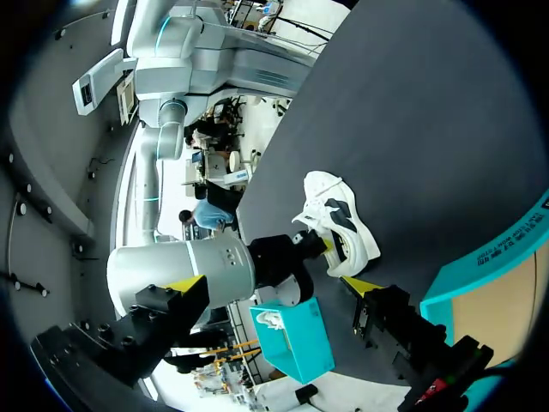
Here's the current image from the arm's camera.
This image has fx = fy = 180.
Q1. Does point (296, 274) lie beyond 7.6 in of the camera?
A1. yes

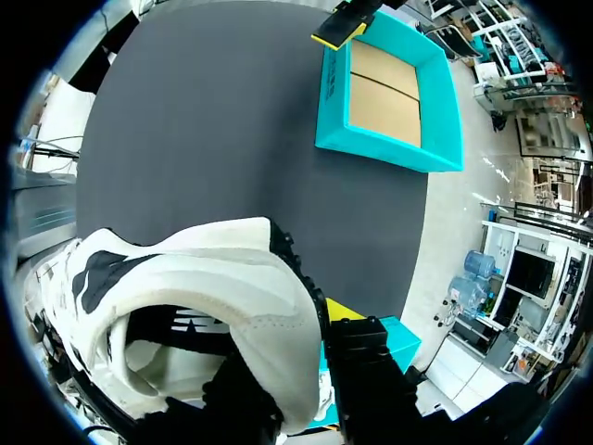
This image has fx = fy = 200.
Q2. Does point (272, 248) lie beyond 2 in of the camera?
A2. yes

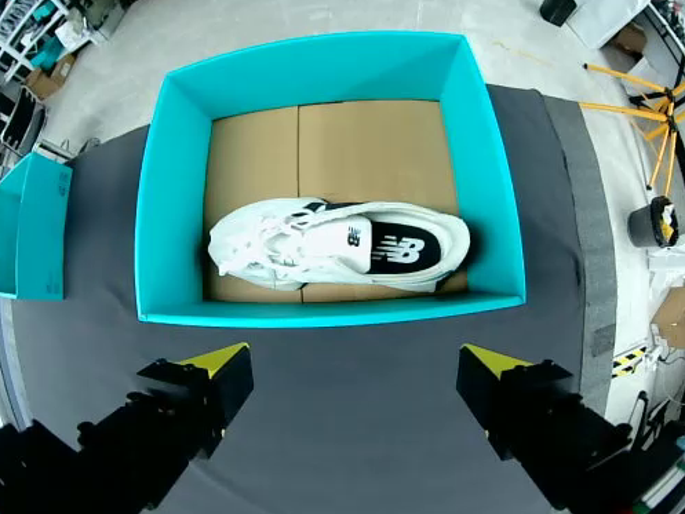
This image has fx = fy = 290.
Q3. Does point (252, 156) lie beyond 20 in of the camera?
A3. no

